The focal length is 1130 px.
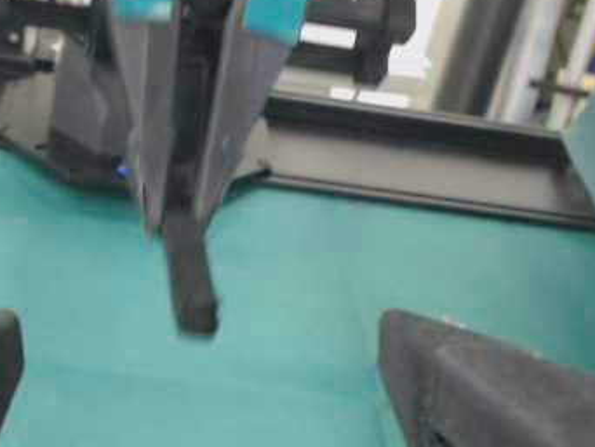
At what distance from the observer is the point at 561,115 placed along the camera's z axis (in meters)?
3.241

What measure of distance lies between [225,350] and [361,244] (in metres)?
0.186

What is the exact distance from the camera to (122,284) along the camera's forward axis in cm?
68.1

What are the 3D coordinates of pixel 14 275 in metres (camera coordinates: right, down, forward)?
(-0.169, 0.031, 0.665)

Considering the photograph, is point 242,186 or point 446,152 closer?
point 242,186

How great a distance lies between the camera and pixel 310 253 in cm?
76.9

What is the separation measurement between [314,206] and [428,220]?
0.090 m

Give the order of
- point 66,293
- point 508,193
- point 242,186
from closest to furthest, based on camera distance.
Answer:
point 66,293, point 242,186, point 508,193

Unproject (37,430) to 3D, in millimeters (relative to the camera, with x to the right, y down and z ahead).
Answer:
(-128, 102, 543)

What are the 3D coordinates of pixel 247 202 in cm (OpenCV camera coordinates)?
(-3.6, -1.5, 81.8)

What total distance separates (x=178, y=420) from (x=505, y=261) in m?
0.331

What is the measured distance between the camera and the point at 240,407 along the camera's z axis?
1.954 ft

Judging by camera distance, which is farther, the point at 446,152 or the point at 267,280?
the point at 446,152

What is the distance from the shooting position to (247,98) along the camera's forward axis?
12.52 inches

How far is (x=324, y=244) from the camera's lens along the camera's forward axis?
784 millimetres

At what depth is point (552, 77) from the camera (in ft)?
11.592

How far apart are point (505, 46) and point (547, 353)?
2.923m

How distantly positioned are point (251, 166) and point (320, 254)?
0.101 m

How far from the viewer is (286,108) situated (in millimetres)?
998

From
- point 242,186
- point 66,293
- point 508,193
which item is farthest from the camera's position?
point 508,193

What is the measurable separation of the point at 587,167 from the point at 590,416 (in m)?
0.905

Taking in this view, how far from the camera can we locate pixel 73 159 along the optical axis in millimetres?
784
